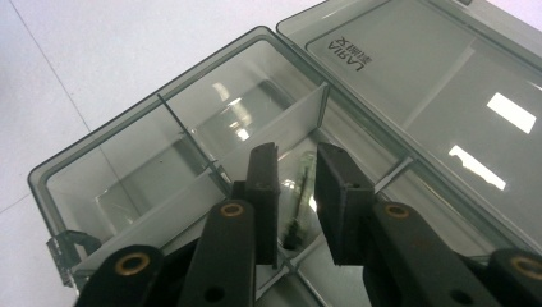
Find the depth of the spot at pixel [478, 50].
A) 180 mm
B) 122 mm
A) 180 mm
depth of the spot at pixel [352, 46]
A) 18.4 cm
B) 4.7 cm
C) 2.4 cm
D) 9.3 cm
A) 18.4 cm
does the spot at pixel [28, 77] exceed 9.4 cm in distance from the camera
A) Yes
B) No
A) Yes
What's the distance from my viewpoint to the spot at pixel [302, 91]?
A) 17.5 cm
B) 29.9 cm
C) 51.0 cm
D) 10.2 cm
A) 17.5 cm
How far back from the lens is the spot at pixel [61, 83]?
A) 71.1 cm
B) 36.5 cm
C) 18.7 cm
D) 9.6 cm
C) 18.7 cm
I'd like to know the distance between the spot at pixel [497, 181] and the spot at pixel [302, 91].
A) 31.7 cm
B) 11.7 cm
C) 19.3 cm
B) 11.7 cm
